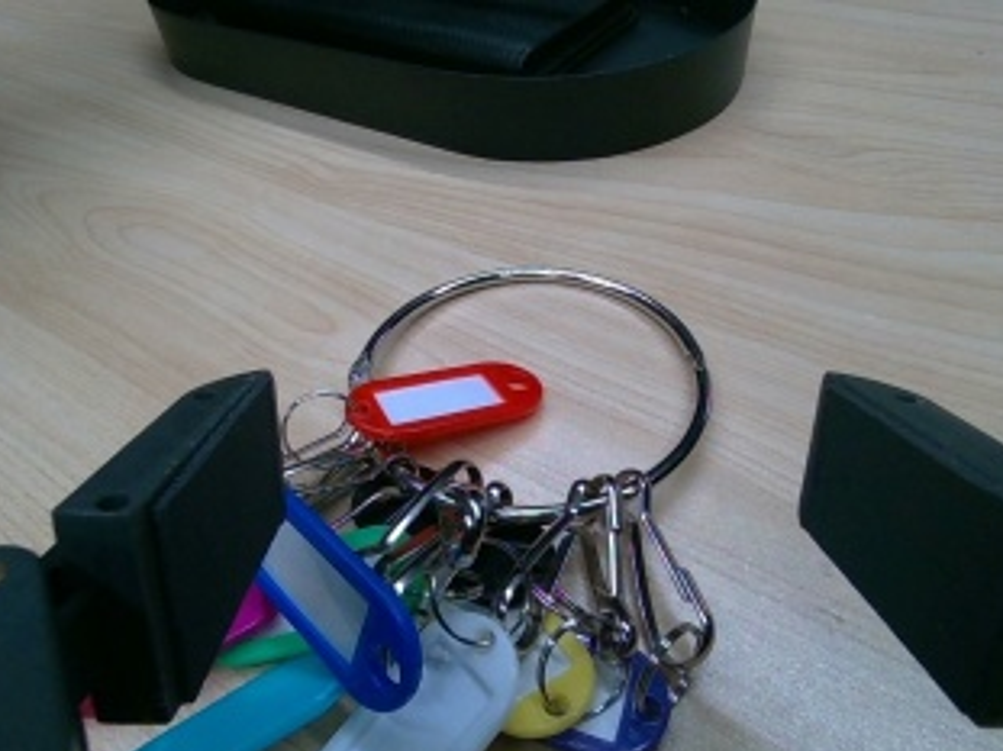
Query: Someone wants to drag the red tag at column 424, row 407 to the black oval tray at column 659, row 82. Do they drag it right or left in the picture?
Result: Right
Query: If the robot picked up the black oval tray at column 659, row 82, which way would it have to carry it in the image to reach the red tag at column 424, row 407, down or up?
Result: Down
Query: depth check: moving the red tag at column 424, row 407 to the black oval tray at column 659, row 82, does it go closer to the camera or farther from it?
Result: Farther
